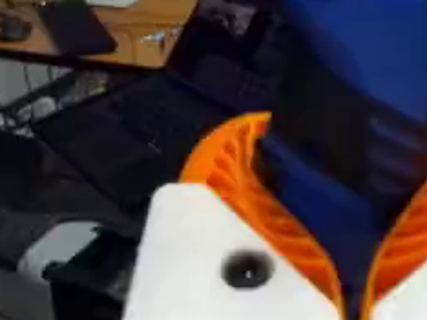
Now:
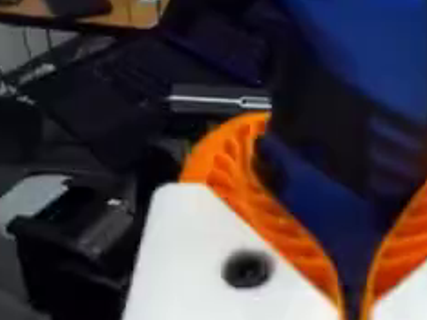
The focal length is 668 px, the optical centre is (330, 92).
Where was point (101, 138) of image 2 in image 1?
[110, 178]
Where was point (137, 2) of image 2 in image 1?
[141, 40]
